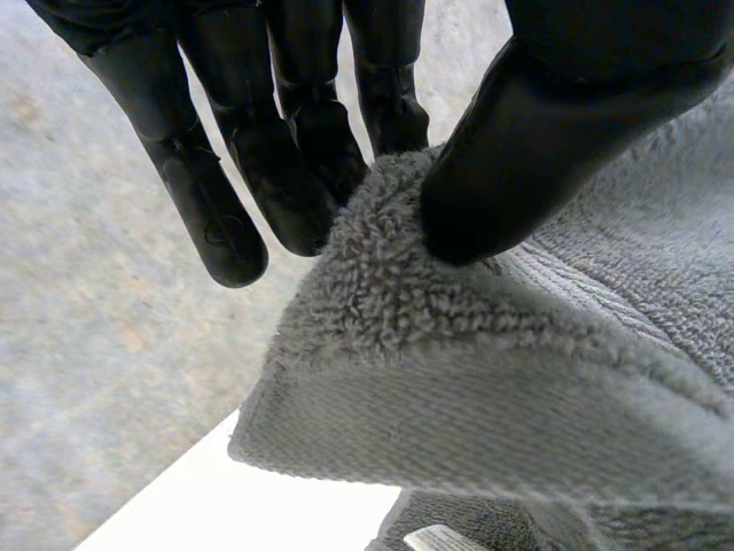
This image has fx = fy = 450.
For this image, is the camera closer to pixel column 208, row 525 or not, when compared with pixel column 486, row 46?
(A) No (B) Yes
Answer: (B)
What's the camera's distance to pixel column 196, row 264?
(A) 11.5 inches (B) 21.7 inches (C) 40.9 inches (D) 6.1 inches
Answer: (B)
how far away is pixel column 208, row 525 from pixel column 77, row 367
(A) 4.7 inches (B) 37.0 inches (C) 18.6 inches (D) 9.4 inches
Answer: (D)
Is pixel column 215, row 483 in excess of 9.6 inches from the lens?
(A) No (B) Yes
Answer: (B)
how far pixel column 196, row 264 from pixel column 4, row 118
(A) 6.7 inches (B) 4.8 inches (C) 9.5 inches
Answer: (C)
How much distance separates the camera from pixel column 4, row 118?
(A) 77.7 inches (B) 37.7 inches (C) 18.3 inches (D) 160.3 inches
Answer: (C)
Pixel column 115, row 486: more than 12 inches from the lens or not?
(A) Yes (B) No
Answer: (A)
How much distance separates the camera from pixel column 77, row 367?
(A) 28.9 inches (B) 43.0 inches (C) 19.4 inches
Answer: (C)
